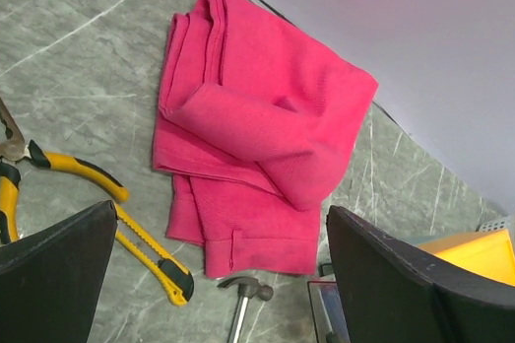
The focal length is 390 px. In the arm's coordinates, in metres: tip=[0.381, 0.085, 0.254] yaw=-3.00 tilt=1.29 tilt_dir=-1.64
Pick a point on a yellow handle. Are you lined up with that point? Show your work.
Yellow handle: pixel (65, 164)
Where the gripper would land if lowered vertically: (69, 258)
Error right in the image: about -0.019 m
Error up in the image: about 0.078 m
Image right, in the arm's axes = (cos(yaw), sin(yaw)) = (cos(-3.00), sin(-3.00)) = (-0.990, -0.141)
Image up, in the arm's axes = (-sin(yaw), cos(yaw)) = (0.141, -0.990)
Move = error right * image right + error up * image up = -0.019 * (-0.990, -0.141) + 0.078 * (0.141, -0.990) = (0.030, -0.075) m
Target = tip + move = (0.381, 0.085) + (0.030, -0.075) = (0.411, 0.010) m
Distance to move = sqrt(0.030^2 + (-0.075)^2) = 0.081 m
Lined up (within 0.02 m)? 0.081 >= 0.02, so no
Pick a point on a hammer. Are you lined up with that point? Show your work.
Hammer: pixel (249, 288)
Where the gripper would land if lowered vertically: (69, 258)
Error right in the image: about 0.186 m
Error up in the image: about -0.018 m
Image right, in the arm's axes = (cos(yaw), sin(yaw)) = (cos(-3.00), sin(-3.00)) = (-0.990, -0.141)
Image up, in the arm's axes = (-sin(yaw), cos(yaw)) = (0.141, -0.990)
Move = error right * image right + error up * image up = 0.186 * (-0.990, -0.141) + (-0.018) * (0.141, -0.990) = (-0.187, -0.008) m
Target = tip + move = (0.381, 0.085) + (-0.187, -0.008) = (0.194, 0.077) m
Distance to move = sqrt((-0.187)^2 + (-0.008)^2) = 0.187 m
Lined up (within 0.02 m)? 0.187 >= 0.02, so no
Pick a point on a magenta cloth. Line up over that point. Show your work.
Magenta cloth: pixel (262, 109)
Where the gripper would land if lowered vertically: (69, 258)
Error right in the image: about 0.143 m
Error up in the image: about 0.151 m
Image right, in the arm's axes = (cos(yaw), sin(yaw)) = (cos(-3.00), sin(-3.00)) = (-0.990, -0.141)
Image up, in the arm's axes = (-sin(yaw), cos(yaw)) = (0.141, -0.990)
Move = error right * image right + error up * image up = 0.143 * (-0.990, -0.141) + 0.151 * (0.141, -0.990) = (-0.120, -0.170) m
Target = tip + move = (0.381, 0.085) + (-0.120, -0.170) = (0.261, -0.085) m
Distance to move = sqrt((-0.120)^2 + (-0.170)^2) = 0.208 m
Lined up before the move (within 0.02 m)? 0.208 >= 0.02, so no
